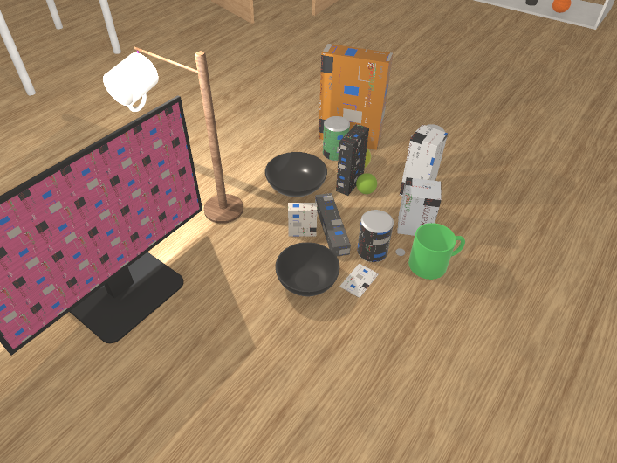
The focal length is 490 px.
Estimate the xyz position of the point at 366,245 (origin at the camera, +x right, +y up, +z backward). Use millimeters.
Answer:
(136, -33, -1147)

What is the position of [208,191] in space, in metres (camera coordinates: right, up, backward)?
(-0.277, 0.110, -1.353)

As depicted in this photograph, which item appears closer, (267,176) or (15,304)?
(15,304)

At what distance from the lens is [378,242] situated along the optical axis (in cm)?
112.9

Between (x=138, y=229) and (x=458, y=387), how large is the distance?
726 millimetres

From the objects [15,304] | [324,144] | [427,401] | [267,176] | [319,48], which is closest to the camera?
[15,304]

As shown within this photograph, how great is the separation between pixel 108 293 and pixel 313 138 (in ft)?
2.521

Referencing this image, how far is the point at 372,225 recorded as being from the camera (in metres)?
1.115

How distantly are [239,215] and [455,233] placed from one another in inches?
21.83

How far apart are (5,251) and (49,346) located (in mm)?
298

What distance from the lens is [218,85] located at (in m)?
1.748

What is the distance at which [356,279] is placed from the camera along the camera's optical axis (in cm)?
114.7

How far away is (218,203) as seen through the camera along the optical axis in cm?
129.9

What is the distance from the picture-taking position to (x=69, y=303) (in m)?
0.970

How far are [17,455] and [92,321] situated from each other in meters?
0.280

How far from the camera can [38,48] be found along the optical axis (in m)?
1.935

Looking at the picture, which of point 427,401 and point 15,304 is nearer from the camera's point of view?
point 15,304

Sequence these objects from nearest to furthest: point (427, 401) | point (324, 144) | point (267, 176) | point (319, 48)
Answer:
point (427, 401) < point (267, 176) < point (324, 144) < point (319, 48)

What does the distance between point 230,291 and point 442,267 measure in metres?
0.483

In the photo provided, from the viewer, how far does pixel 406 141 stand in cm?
152.3

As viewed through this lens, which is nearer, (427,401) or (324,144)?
(427,401)

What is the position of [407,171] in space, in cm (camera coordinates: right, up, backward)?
(25.8, 15.5, -128.5)

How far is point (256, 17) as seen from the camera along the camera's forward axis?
2150mm
